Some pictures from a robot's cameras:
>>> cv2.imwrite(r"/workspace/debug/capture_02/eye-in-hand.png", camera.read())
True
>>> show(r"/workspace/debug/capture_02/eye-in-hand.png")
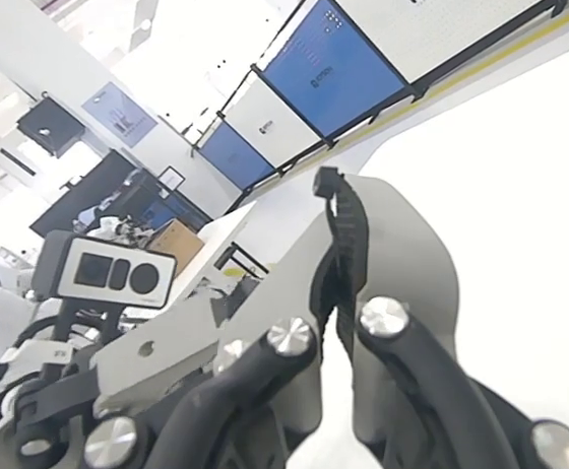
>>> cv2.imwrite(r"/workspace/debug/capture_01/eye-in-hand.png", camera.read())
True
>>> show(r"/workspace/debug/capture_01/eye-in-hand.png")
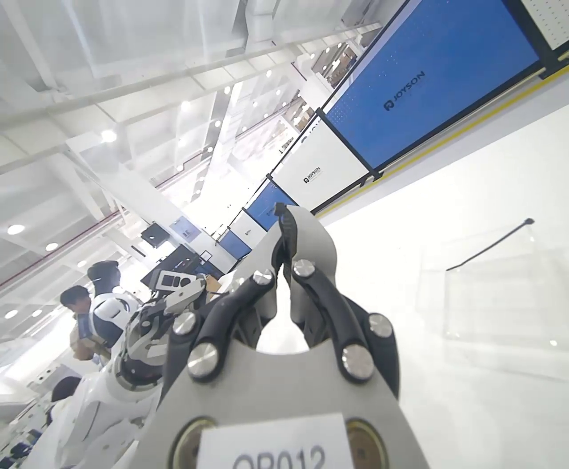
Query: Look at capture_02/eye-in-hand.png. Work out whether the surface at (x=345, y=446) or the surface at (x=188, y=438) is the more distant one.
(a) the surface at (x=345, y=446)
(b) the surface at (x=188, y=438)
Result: a
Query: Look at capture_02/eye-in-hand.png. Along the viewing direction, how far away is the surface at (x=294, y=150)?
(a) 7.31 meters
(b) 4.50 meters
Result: b
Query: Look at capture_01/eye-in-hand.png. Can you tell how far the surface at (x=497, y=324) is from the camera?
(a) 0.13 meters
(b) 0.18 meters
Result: b
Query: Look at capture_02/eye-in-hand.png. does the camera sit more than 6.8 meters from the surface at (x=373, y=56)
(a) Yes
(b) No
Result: b
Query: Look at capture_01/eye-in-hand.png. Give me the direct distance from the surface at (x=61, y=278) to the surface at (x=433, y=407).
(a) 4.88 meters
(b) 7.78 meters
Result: b
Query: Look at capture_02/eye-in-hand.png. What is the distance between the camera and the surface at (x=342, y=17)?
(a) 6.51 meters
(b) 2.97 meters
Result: b
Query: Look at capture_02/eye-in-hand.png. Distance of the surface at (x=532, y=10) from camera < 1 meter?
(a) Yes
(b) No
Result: b
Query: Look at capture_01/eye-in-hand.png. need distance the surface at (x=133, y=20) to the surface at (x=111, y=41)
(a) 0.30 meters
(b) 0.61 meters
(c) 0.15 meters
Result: b
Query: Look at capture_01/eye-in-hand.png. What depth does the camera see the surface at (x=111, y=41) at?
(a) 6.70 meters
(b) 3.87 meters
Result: b
